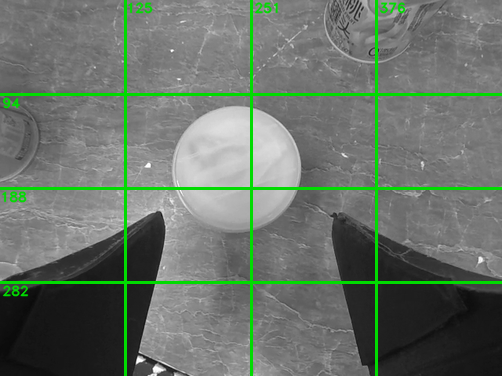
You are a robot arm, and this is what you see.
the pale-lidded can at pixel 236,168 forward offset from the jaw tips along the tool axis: 28 millimeters
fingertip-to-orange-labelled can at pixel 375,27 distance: 162 millimeters
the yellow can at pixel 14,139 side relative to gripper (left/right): left
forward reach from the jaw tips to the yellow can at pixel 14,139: 78 millimeters
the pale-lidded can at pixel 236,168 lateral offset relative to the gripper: 6 millimeters to the left
